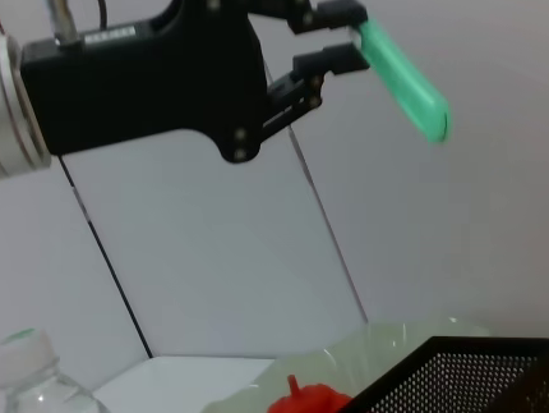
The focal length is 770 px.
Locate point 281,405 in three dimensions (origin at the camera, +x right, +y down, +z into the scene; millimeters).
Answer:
(4, 118, 461)

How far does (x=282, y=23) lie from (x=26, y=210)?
46.0 cm

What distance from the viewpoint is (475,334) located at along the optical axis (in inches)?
19.61

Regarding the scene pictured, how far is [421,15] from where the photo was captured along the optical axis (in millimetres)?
491

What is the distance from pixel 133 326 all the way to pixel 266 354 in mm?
245

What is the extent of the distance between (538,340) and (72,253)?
0.712m

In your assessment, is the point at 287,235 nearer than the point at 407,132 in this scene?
No

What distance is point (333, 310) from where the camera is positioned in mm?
682

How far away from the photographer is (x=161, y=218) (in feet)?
2.728

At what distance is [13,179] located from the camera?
0.907 meters

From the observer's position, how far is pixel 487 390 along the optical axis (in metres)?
0.347

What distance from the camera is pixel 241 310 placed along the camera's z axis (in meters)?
0.791

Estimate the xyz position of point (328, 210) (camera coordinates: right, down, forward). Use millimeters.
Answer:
(44, 3, 633)

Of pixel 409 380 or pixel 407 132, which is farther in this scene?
pixel 407 132

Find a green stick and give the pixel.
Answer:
[402, 79]

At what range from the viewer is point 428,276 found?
0.580 meters

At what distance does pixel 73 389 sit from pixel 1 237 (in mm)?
532

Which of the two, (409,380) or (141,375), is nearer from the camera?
(409,380)
